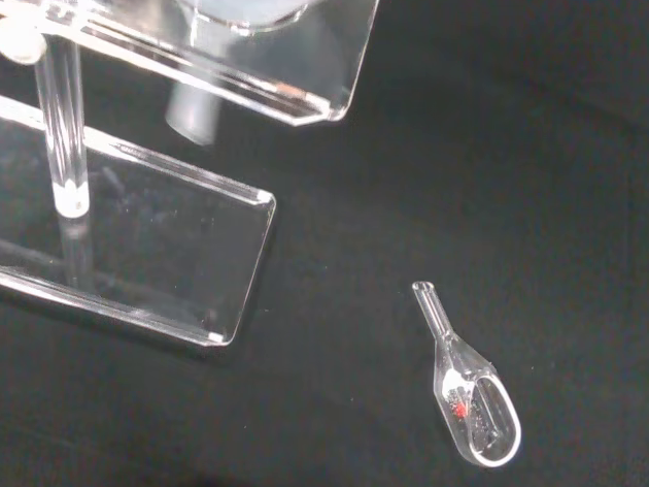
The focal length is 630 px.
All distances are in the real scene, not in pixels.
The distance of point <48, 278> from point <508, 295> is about 0.264 metres.
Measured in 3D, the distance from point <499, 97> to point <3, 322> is 0.359 metres.
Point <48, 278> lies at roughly 0.314 metres from the camera.
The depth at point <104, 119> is 0.364 metres.
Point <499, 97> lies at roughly 0.469 metres from the camera.
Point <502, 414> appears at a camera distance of 0.340 metres.
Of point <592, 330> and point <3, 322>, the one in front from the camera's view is point <3, 322>.
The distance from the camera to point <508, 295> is 0.394 metres.
